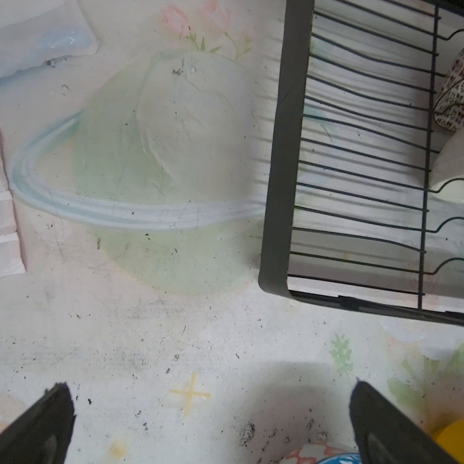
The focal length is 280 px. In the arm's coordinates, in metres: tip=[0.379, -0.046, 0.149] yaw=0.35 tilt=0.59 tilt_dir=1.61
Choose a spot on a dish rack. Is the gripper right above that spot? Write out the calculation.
Dish rack: pixel (367, 246)
Going straight down, the gripper lands at: (175, 324)
Gap right in the picture: about 0.180 m
Gap up in the picture: about 0.060 m
Picture right, in the arm's axes = (cos(yaw), sin(yaw)) = (cos(0.35), sin(0.35)) = (0.939, 0.343)
Picture up, in the arm's axes = (-sin(yaw), cos(yaw)) = (-0.343, 0.939)
Move = gap right * picture right + gap up * picture up = 0.180 * (0.939, 0.343) + 0.060 * (-0.343, 0.939) = (0.148, 0.118) m
Goal = tip + move = (0.379, -0.046) + (0.148, 0.118) = (0.527, 0.072) m
Distance to move = sqrt(0.148^2 + 0.118^2) = 0.189 m
Lined up (within 0.02 m)? 0.189 >= 0.02, so no
